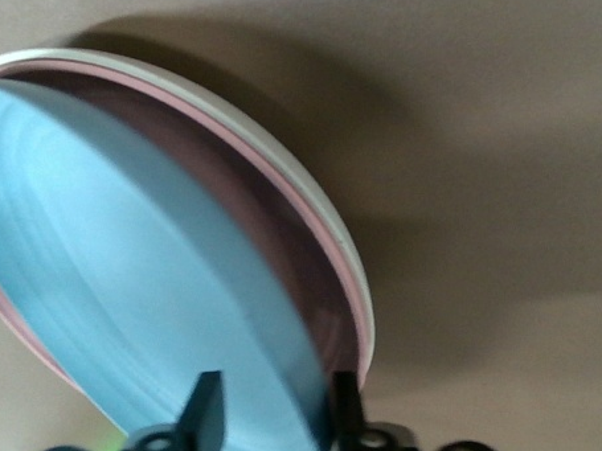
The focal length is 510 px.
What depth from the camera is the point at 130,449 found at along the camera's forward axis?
11.8 centimetres

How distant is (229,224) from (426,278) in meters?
0.10

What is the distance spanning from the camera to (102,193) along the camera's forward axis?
0.19 m

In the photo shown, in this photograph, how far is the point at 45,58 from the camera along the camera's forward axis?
0.502 ft

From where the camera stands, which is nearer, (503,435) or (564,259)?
(564,259)

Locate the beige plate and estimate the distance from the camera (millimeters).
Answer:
(156,80), 145 millimeters

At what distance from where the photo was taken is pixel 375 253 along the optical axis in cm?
19.7

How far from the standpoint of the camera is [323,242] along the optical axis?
0.15 metres

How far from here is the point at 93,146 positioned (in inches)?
4.97

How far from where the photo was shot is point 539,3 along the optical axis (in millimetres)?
127

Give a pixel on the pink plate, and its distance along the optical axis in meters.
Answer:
(232, 164), 0.165 meters

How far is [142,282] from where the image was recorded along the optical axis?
21.6 cm

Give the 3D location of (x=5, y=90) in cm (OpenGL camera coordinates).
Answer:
(-7.9, 3.6, -13.6)

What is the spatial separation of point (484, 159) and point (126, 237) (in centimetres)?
13.5

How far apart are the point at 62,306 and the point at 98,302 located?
0.055ft

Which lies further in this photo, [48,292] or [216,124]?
[48,292]

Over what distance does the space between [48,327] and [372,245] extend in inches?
6.19

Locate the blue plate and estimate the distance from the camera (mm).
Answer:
[111, 262], 216 mm

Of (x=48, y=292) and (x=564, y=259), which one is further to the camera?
(x=48, y=292)

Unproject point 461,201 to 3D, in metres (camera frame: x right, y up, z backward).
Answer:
(0.054, 0.008, -0.171)
